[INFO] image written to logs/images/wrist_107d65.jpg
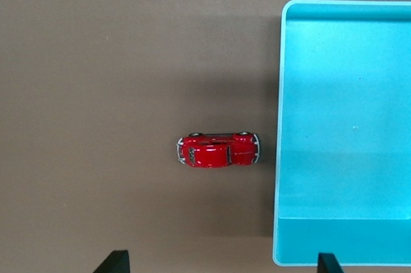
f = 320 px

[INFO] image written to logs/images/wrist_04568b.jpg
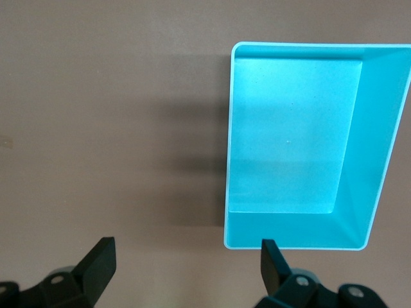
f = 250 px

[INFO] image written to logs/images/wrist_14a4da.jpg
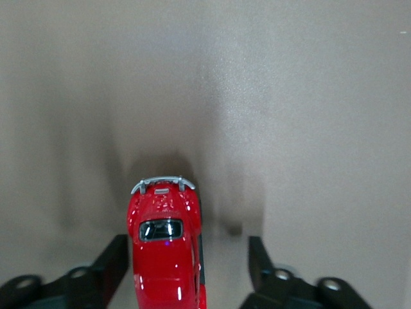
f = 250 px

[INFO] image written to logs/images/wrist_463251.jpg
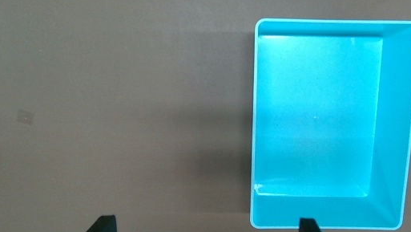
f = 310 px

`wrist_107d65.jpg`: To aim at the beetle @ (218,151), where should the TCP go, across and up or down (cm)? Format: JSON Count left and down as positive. {"left_cm": 2.5, "down_cm": -2.0}
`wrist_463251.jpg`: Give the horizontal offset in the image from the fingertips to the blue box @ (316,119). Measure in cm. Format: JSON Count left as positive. {"left_cm": -16.9}
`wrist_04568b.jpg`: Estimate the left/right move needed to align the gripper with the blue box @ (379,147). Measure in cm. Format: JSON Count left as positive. {"left_cm": -27.9}
